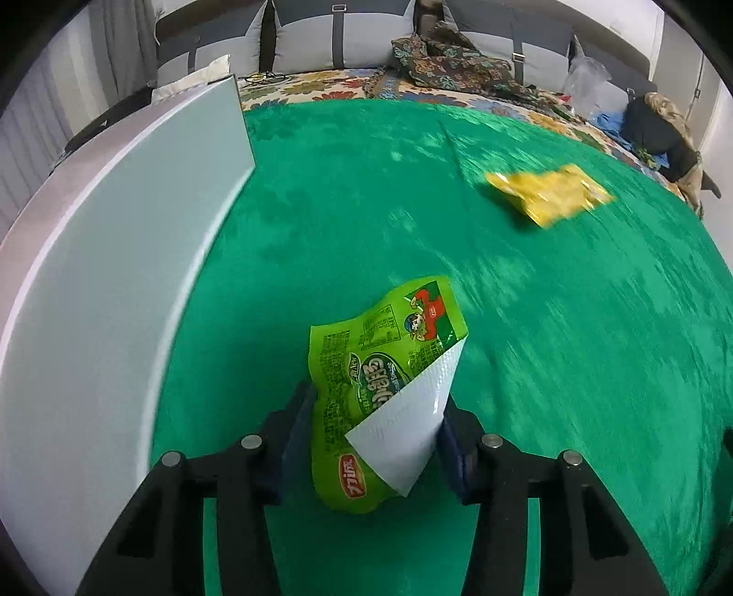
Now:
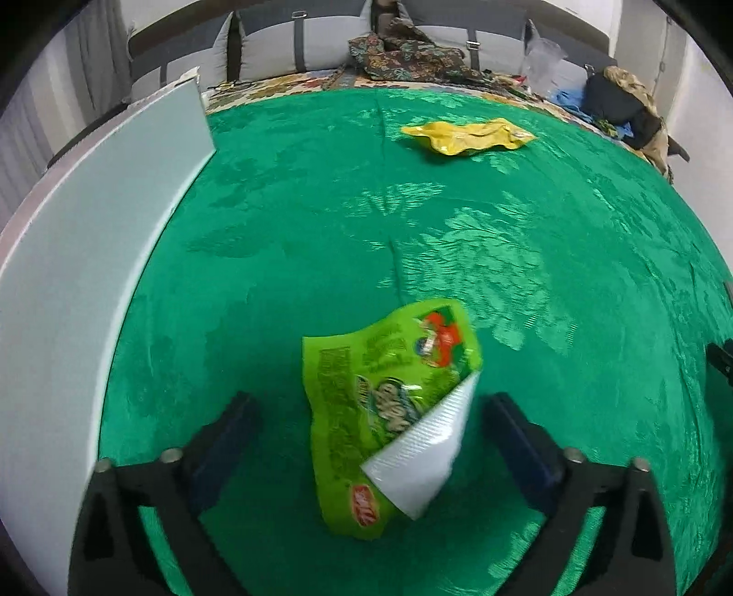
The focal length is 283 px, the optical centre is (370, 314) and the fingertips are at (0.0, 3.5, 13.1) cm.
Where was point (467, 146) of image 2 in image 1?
[556, 212]
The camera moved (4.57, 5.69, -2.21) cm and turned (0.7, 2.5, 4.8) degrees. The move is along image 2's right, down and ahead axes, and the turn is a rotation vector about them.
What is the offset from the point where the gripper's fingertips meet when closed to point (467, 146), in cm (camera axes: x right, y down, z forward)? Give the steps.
In image 1: (556, 212)
Lens distortion: too large to triangulate
Depth ≈ 20.5 cm
Right of the camera ≈ 8.5 cm
Down from the camera ≈ -14.7 cm
From the fingertips = (right, down, depth) - fingertips = (8.5, -14.7, 20.5) - (0.0, 3.5, 13.1) = (8.5, -18.2, 7.4) cm
If I closed now, would that point be between the fingertips? no
